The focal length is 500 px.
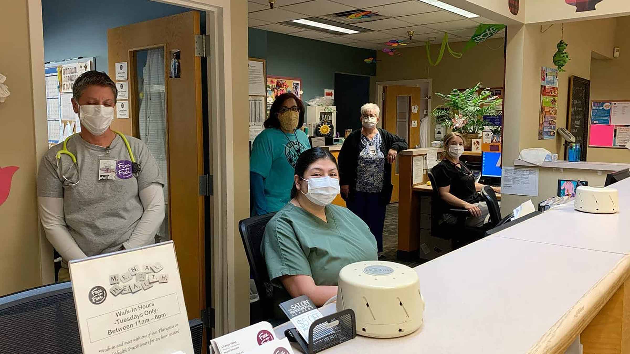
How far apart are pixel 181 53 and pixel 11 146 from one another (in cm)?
102

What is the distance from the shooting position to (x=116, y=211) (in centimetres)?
194

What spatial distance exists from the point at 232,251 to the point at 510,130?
109 inches

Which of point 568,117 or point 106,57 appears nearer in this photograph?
point 106,57

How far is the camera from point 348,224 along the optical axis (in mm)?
1925

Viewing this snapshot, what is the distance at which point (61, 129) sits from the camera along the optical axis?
4250 millimetres

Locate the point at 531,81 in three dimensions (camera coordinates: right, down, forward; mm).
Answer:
(1849, -815, 4242)

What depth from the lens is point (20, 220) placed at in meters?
1.73

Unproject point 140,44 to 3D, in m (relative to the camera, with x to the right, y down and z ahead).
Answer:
(-0.96, -0.73, 2.74)

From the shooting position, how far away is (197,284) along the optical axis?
2553 millimetres

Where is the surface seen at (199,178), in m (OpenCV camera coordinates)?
(-0.58, 0.01, 2.48)

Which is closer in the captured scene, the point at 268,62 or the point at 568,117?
the point at 568,117

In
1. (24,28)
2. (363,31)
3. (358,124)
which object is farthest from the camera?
(358,124)

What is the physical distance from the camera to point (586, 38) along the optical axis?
5.73 metres

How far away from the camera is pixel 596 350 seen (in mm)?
1197

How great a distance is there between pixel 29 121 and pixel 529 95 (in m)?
3.82

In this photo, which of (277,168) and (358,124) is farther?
(358,124)

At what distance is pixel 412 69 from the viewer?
8156 millimetres

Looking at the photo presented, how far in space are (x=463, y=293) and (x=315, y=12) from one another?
4.74 m

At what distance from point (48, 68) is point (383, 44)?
499 cm

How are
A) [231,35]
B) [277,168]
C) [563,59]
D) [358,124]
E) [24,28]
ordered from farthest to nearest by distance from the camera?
[358,124] > [563,59] > [277,168] > [231,35] > [24,28]

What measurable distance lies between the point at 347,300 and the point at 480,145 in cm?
603

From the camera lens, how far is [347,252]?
1782 mm
